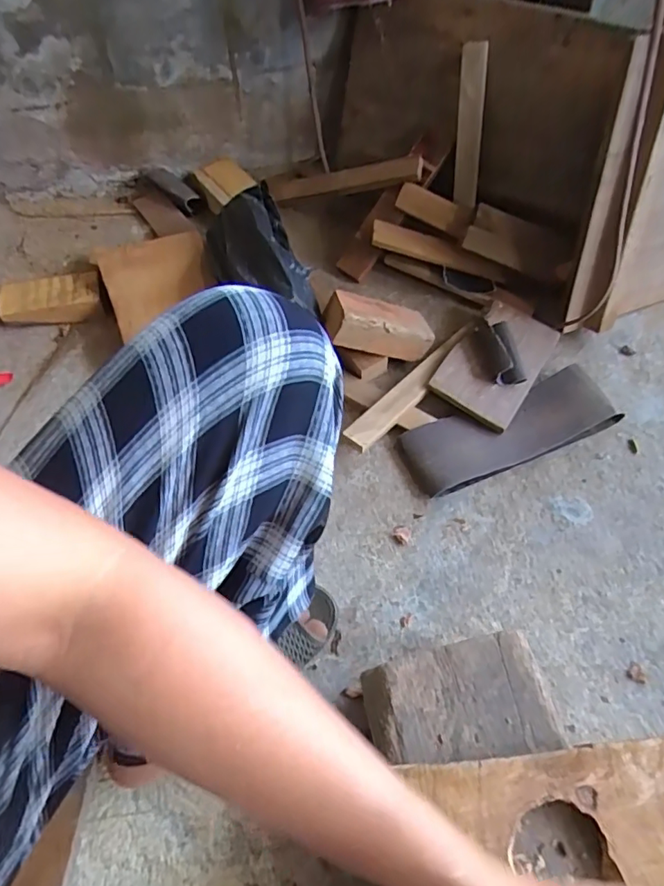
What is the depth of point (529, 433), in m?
0.714
